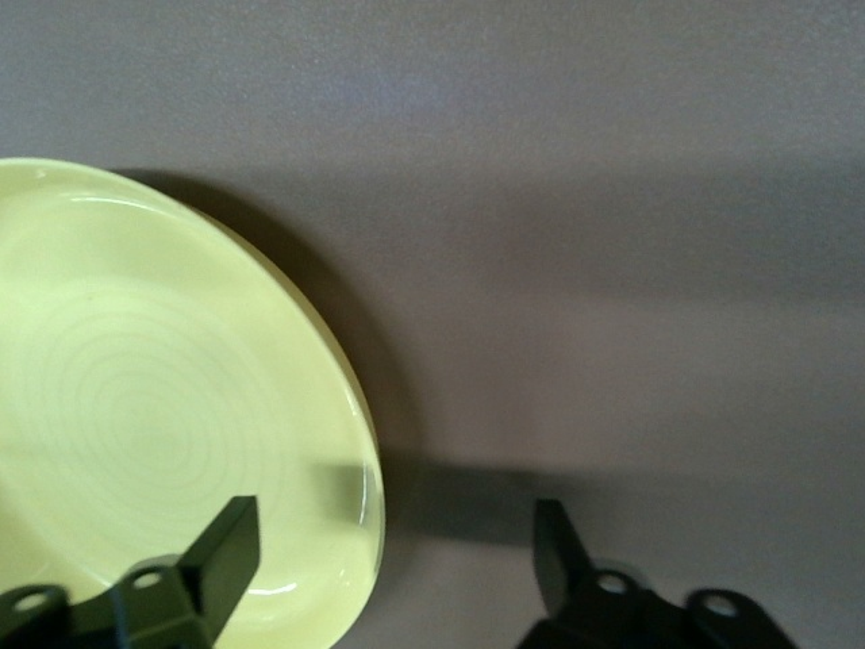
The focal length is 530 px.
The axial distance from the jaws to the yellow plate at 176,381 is 0.01 m.
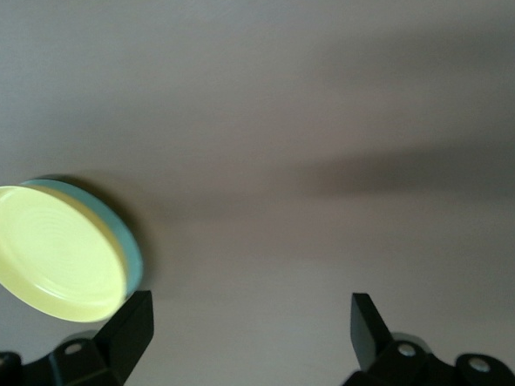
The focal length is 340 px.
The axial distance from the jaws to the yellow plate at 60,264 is 0.22 m.
